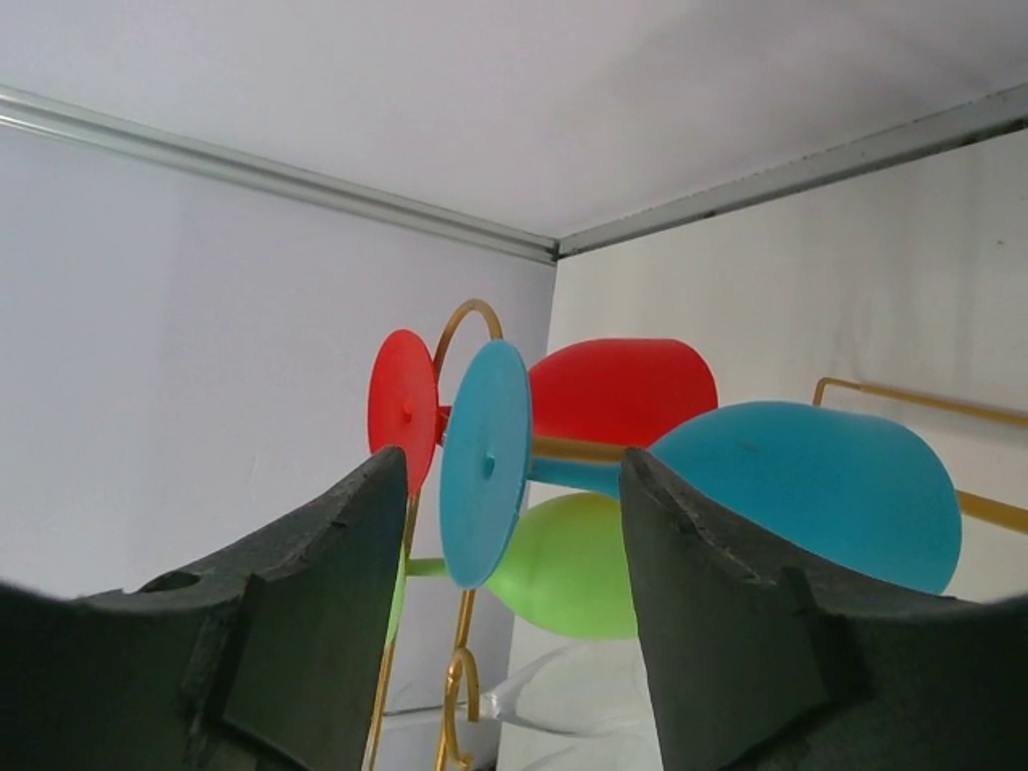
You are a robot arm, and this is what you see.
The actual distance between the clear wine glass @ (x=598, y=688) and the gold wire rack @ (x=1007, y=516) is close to 24.7cm.
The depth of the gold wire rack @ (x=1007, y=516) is 34.2cm.
